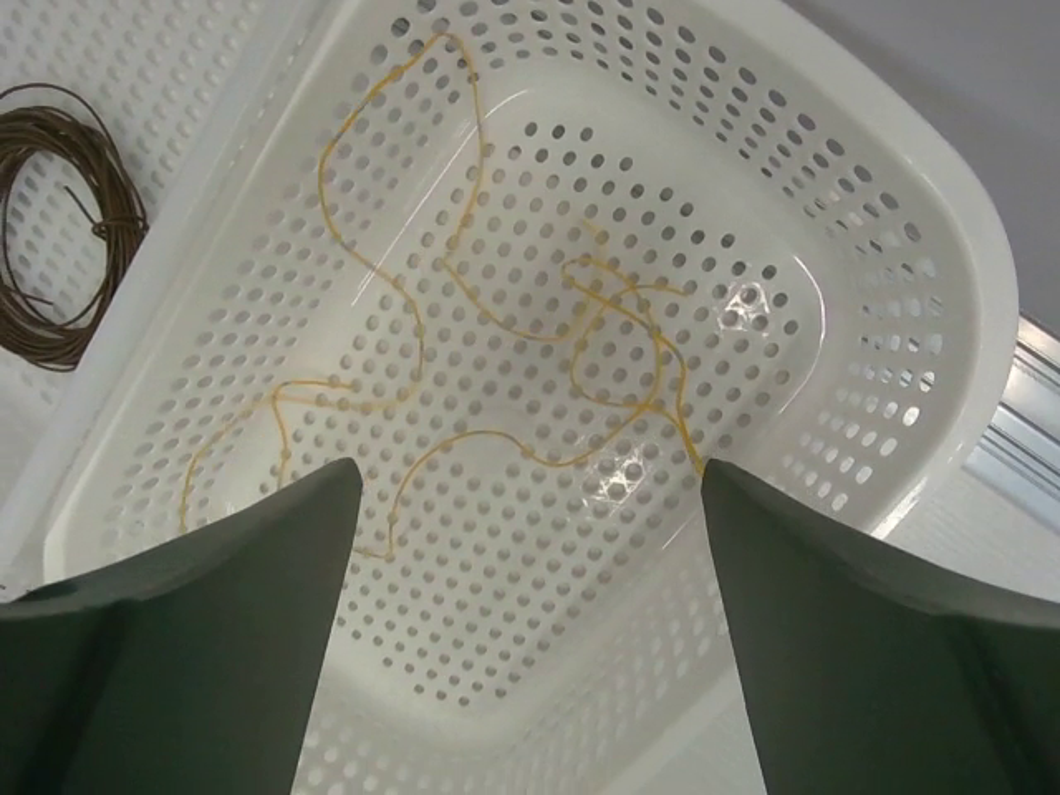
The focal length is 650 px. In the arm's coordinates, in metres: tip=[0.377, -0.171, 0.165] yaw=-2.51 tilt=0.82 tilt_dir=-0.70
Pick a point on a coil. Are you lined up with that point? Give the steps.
Coil: at (42, 342)
Spot straight below the gripper: (607, 409)
Error right in the image ≈ -0.309 m
Error up in the image ≈ 0.029 m
Image right, in the arm's axes = (cos(yaw), sin(yaw)) = (cos(-2.51), sin(-2.51)) = (-0.807, -0.590)
Image up, in the arm's axes = (-sin(yaw), cos(yaw)) = (0.590, -0.807)
Move = error right × image right + error up × image up = -0.309 × (-0.807, -0.590) + 0.029 × (0.590, -0.807) = (0.266, 0.159) m
New position = tip + move = (0.377, -0.171) + (0.266, 0.159) = (0.643, -0.012) m
Length of the move = √(0.266² + 0.159²) = 0.310 m
Lined up (within 0.02 m)? 0.310 ≥ 0.02, so no
